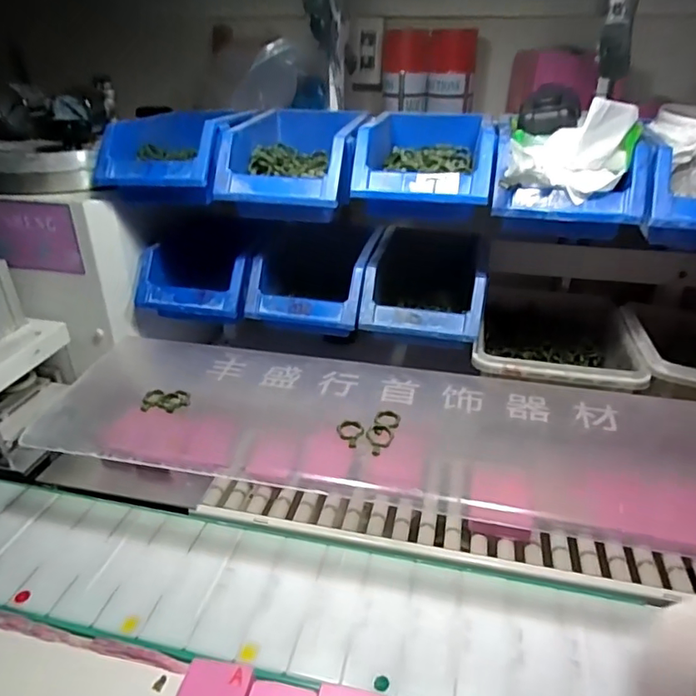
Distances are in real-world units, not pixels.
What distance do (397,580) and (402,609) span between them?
0.025 meters

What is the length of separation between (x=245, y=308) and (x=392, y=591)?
0.312 m

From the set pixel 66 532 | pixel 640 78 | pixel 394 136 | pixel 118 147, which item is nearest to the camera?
pixel 66 532

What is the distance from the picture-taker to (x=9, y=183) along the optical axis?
0.607 meters

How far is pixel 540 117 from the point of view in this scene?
47.2 cm

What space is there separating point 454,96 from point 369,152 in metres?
0.325

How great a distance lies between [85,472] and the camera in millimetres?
577

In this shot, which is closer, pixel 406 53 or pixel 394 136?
pixel 394 136

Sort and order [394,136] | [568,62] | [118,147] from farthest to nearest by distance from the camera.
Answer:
[568,62], [394,136], [118,147]

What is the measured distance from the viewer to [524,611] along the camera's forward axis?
40.7cm

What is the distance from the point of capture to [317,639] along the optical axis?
0.390 meters

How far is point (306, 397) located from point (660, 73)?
2.260ft

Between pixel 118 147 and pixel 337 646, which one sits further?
pixel 118 147

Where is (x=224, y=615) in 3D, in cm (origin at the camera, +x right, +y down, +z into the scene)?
(-9.3, 20.2, 40.6)

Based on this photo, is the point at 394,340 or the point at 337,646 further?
the point at 394,340

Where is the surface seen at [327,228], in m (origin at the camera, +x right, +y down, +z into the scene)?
(-0.026, -0.151, 0.677)

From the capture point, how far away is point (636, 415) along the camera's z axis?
51.4 cm

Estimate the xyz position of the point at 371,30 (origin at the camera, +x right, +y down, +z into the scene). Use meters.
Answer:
(0.034, -0.451, 0.763)

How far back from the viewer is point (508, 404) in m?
0.483

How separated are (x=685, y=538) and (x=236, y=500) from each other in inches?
16.45

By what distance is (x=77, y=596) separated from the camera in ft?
1.378

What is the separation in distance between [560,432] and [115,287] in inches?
19.06

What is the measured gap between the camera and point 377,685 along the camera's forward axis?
362 mm
